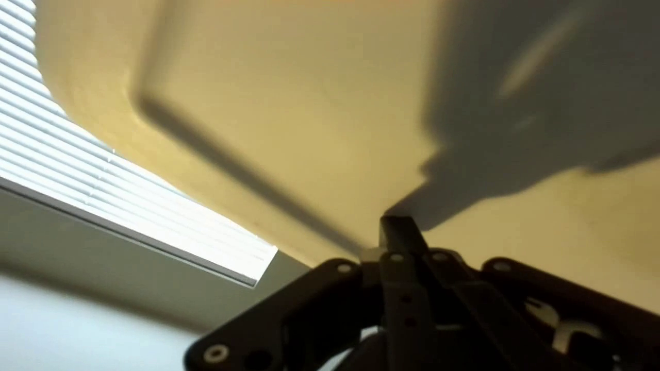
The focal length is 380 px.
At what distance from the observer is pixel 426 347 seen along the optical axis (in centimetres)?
7.8

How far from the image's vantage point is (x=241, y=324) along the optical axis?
3.70 inches

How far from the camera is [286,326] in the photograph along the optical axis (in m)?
0.09

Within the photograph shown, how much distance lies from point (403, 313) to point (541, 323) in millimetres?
47

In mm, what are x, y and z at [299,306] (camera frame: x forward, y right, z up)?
(100, -9, -32)

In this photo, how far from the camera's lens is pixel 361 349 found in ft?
0.29

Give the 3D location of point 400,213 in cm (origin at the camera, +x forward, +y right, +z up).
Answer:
(17.3, 3.1, -1.2)

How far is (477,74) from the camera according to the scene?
0.13m

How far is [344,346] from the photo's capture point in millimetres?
118

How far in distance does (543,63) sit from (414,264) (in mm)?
79

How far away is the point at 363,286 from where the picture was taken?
12.0cm

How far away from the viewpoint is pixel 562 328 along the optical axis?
0.10 metres

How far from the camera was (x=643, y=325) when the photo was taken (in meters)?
0.09

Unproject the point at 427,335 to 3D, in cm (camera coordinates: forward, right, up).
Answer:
(8.3, 2.1, -3.2)
